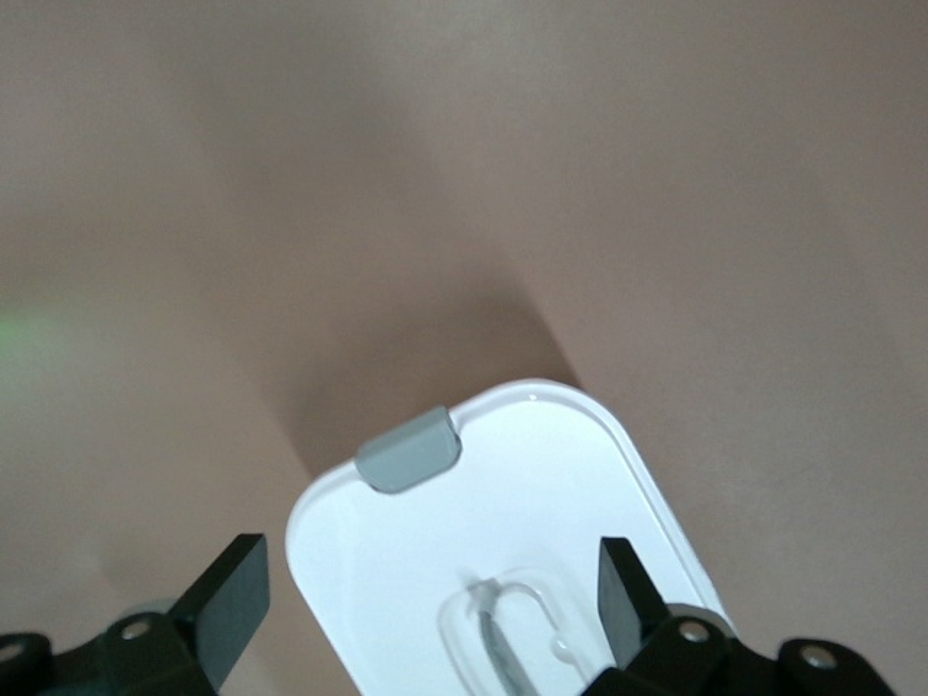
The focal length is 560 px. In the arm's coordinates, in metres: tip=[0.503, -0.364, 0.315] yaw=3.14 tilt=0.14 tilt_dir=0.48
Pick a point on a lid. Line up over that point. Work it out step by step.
Lid: at (377, 580)
Going straight down, the gripper lands at: (485, 418)
Gap right in the image ≈ -0.071 m
Gap up in the image ≈ -0.109 m
Image right, in the arm's axes = (cos(yaw), sin(yaw)) = (cos(3.14), sin(3.14)) = (-1.000, 0.002)
Image up, in the arm's axes = (-sin(yaw), cos(yaw)) = (-0.002, -1.000)
Move = gap right × image right + gap up × image up = -0.071 × (-1.000, 0.002) + (-0.109) × (-0.002, -1.000) = (0.071, 0.109) m
Target = tip + move = (0.503, -0.364) + (0.071, 0.109) = (0.574, -0.255) m
Length of the move = √(0.071² + 0.109²) = 0.130 m
Lined up before the move (within 0.02 m)? 0.130 ≥ 0.02, so no
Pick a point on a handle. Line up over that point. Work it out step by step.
Handle: at (509, 631)
Going straight down, the gripper lands at: (485, 418)
Gap right in the image ≈ 0.012 m
Gap up in the image ≈ -0.142 m
Image right, in the arm's axes = (cos(yaw), sin(yaw)) = (cos(3.14), sin(3.14)) = (-1.000, 0.002)
Image up, in the arm's axes = (-sin(yaw), cos(yaw)) = (-0.002, -1.000)
Move = gap right × image right + gap up × image up = 0.012 × (-1.000, 0.002) + (-0.142) × (-0.002, -1.000) = (-0.012, 0.142) m
Target = tip + move = (0.503, -0.364) + (-0.012, 0.142) = (0.491, -0.222) m
Length of the move = √((-0.012)² + 0.142²) = 0.143 m
Lined up before the move (within 0.02 m)? 0.143 ≥ 0.02, so no
